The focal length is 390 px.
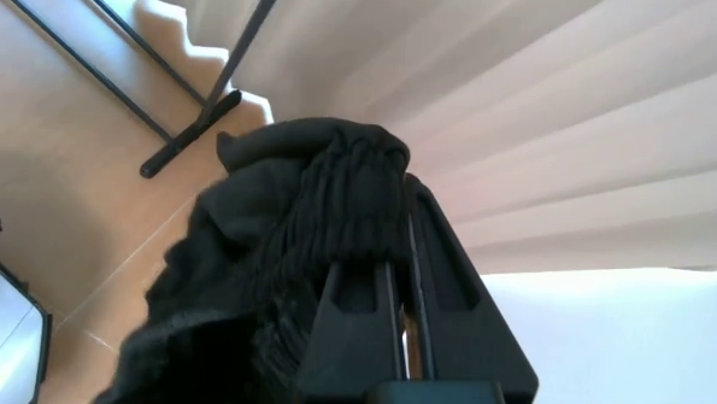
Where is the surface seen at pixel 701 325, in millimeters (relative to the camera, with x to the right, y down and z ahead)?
(681, 244, 762)

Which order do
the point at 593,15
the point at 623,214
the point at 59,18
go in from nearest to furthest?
1. the point at 593,15
2. the point at 623,214
3. the point at 59,18

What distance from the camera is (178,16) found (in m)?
1.26

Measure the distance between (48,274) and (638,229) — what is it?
139.2cm

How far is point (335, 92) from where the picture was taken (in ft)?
3.52

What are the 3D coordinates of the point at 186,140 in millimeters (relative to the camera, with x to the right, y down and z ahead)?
(-510, -182, 1161)

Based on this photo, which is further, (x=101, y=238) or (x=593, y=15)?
(x=101, y=238)

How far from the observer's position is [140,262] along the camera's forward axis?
1.05 metres

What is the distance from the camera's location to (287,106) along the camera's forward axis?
1.26m

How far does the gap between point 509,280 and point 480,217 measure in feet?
0.79

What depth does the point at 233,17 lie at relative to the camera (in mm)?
1137

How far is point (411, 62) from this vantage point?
0.86 metres

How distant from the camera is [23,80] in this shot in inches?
39.21

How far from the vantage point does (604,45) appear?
636 millimetres

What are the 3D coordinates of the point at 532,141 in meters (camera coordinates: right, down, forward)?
(0.377, -0.131, 0.850)

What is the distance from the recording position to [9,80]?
0.98 metres

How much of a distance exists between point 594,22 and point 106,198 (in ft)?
3.81

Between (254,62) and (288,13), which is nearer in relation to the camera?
(288,13)

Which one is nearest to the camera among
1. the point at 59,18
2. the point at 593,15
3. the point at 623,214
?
the point at 593,15

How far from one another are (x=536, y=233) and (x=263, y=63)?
3.032 feet

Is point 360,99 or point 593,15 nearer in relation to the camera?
point 593,15

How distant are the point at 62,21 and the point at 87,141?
0.35 metres

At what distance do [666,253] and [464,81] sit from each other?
1.994ft
